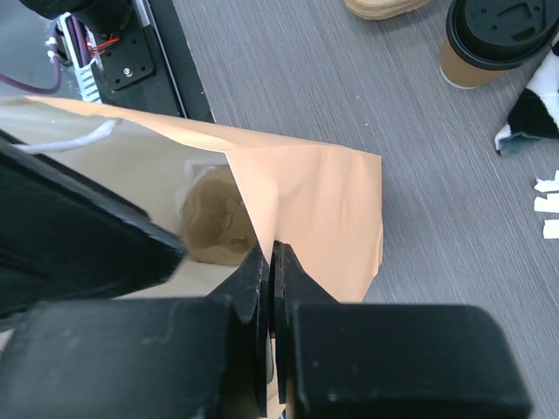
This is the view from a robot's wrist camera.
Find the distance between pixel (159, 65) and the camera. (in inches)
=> 17.8 inches
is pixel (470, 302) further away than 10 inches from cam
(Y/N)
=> Y
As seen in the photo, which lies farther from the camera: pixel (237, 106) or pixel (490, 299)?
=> pixel (237, 106)
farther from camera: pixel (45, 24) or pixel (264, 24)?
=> pixel (45, 24)
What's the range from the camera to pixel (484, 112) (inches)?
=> 14.8 inches
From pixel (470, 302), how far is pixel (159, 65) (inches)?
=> 19.0 inches
